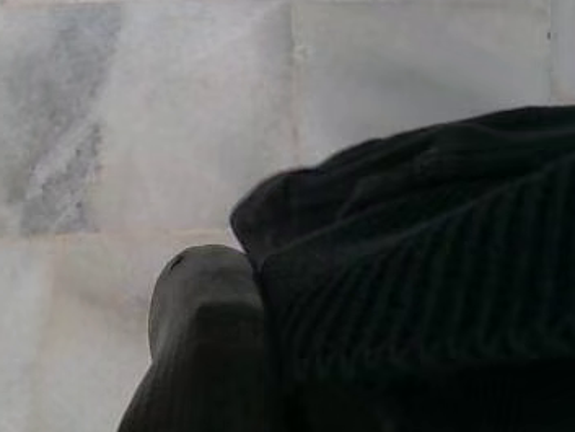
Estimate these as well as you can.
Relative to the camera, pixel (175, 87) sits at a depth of 67.4 cm.
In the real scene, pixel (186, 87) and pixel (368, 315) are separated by 63.7 cm, point to point.
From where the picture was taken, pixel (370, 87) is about 70.3 cm away.
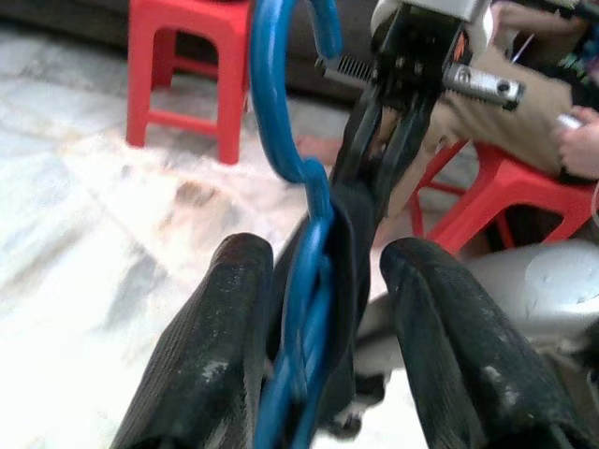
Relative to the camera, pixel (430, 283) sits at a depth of 7.6 cm.
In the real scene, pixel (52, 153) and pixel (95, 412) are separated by 69.6 cm, point to point.
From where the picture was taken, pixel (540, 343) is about 27.9 cm away.
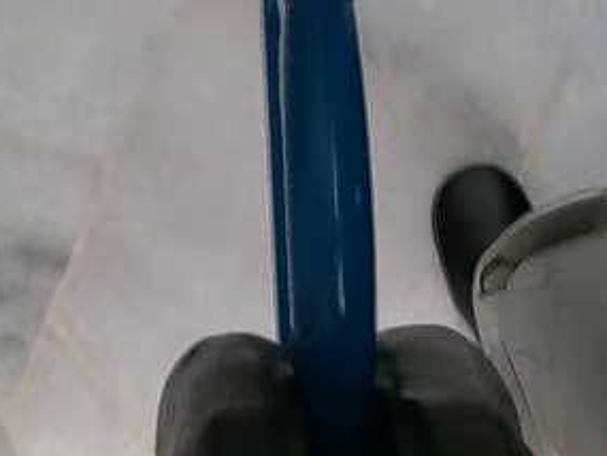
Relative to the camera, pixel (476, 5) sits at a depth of 59.7 cm.
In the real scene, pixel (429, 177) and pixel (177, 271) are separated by 19.6 cm, point to point.
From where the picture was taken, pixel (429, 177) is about 61.8 cm away.
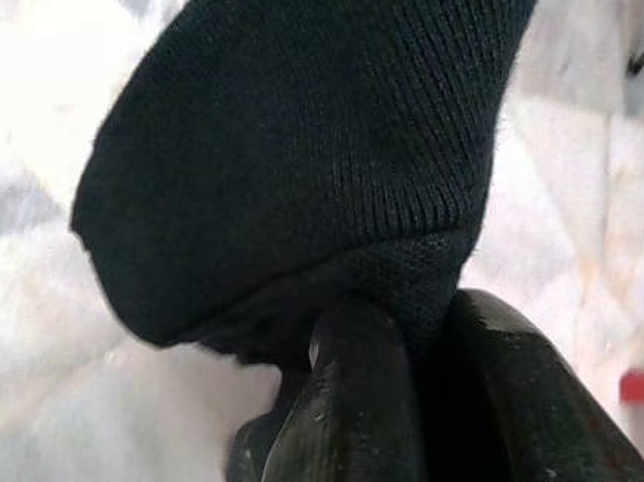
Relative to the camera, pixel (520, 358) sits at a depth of 6.7 cm.
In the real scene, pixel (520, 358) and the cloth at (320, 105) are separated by 4.6 cm, point to point.
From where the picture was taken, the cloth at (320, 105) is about 8.9 cm away.
